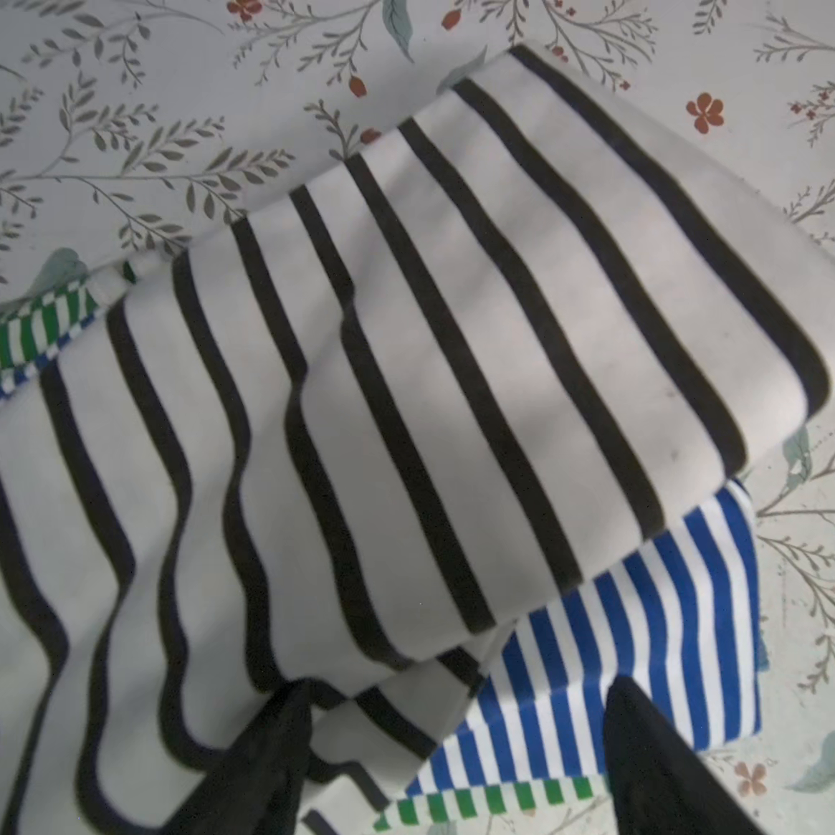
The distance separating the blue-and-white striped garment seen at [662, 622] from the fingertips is 2.4 in.
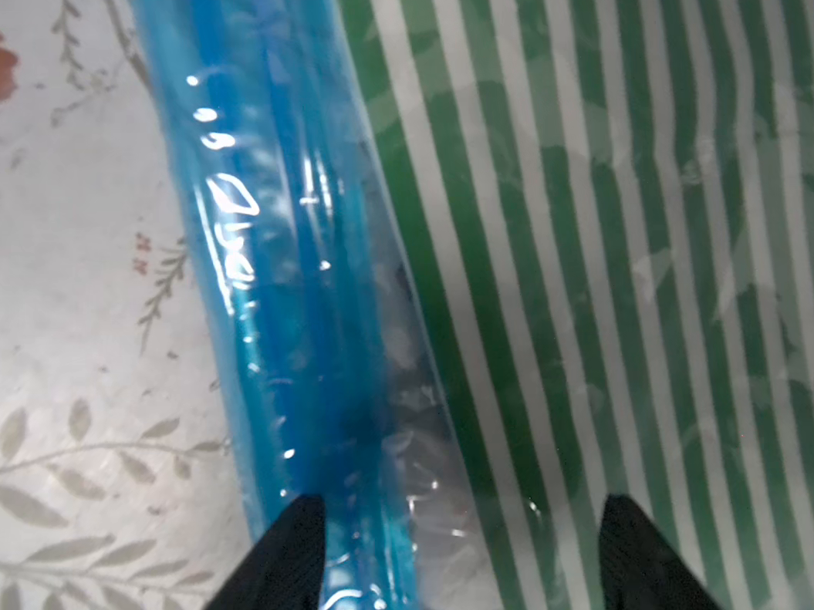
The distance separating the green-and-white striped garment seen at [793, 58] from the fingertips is 4.2 in.
